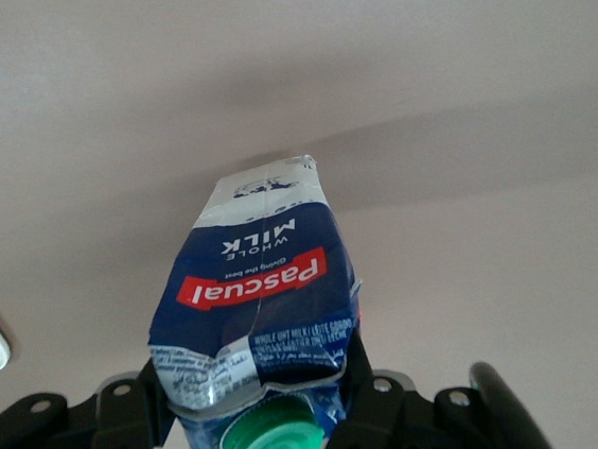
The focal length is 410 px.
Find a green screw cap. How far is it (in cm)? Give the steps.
Position in the image: (281, 422)
Endpoints: (234, 422), (315, 422)
Apparent size = 315 - 234 = 81 px
Actual size ~ 2.6 cm
Distance from the camera = focal length * actual size / apparent size = 410 * 2.6 / 81 = 13.2 cm
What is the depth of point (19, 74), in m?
0.377
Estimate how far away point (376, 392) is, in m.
0.110
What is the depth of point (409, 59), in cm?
34.0
